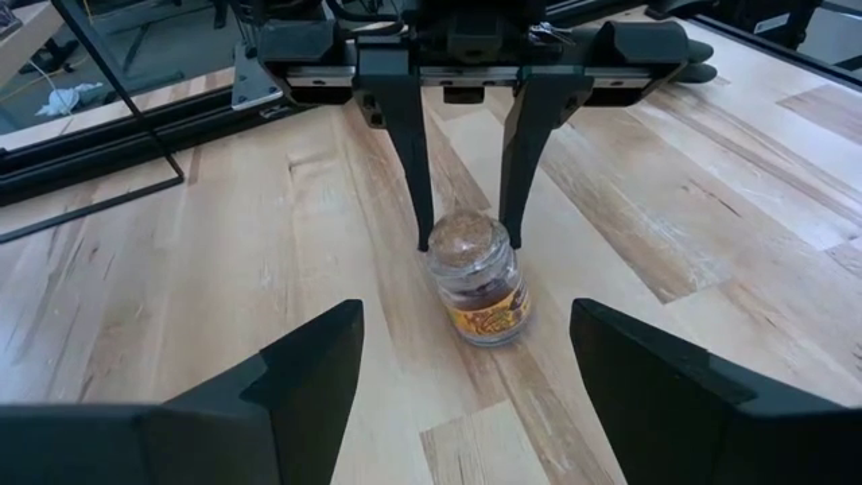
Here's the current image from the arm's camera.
Which sideways move, left or right, gets the gripper away from the orange label?
A) right
B) left
Answer: B
From the gripper's fingertips, is the jar farther than 5 cm away in a straight line?
A) Yes
B) No
Answer: A
